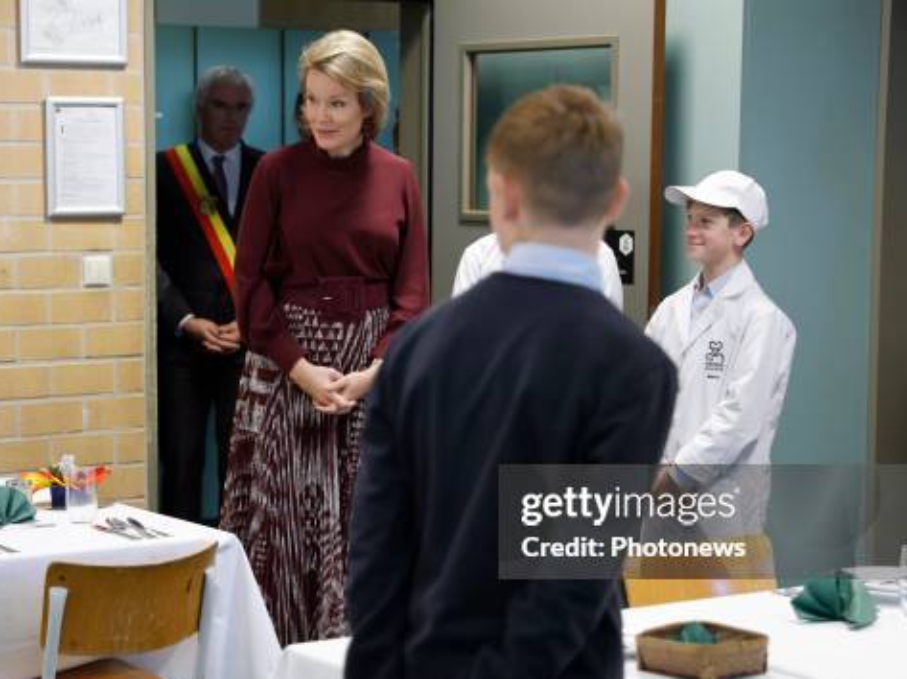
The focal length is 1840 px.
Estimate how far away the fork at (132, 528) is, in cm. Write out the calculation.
Opposite edges: (106, 519), (153, 536)
Actual size ≈ 11.3 cm
Size in pixels = √((153 − 106)² + (536 − 519)²) = 50 px
Distance = focal length × actual size / size in pixels = 1840 × 11.3 / 50 = 415.8 cm
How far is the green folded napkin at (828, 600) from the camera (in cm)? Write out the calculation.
Opposite edges: (791, 599), (877, 613)
Actual size ≈ 15.2 cm
Size in pixels = √((877 − 791)² + (613 − 599)²) = 87 px
Distance = focal length × actual size / size in pixels = 1840 × 15.2 / 87 = 321.5 cm
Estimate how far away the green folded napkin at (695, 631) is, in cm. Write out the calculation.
Opposite edges: (678, 634), (715, 634)
Actual size ≈ 5.7 cm
Size in pixels = 715 − 678 = 37 px
Distance = focal length × actual size / size in pixels = 1840 × 5.7 / 37 = 283.5 cm
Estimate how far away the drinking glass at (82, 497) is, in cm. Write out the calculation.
Opposite edges: (82, 467), (82, 522)
Actual size ≈ 12.6 cm
Size in pixels = 522 − 467 = 55 px
Distance = focal length × actual size / size in pixels = 1840 × 12.6 / 55 = 421.5 cm
